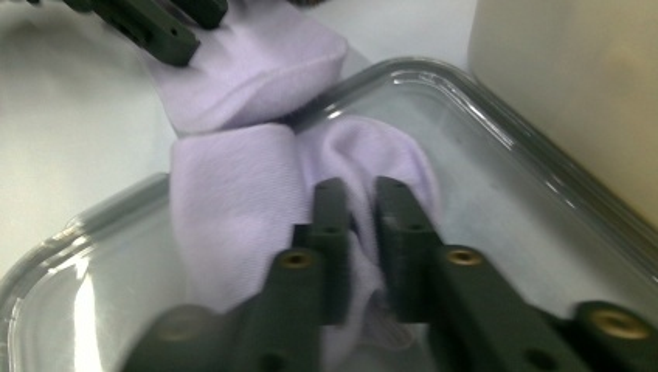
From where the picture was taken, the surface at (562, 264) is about 10 centimeters away.
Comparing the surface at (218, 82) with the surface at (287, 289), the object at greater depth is the surface at (218, 82).
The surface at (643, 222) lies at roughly 10 centimeters from the camera.
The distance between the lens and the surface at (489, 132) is 13 centimeters.
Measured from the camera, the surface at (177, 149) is 10 centimeters away.
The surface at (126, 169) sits 14 centimeters from the camera.
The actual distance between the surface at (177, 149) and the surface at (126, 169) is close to 6 centimeters.
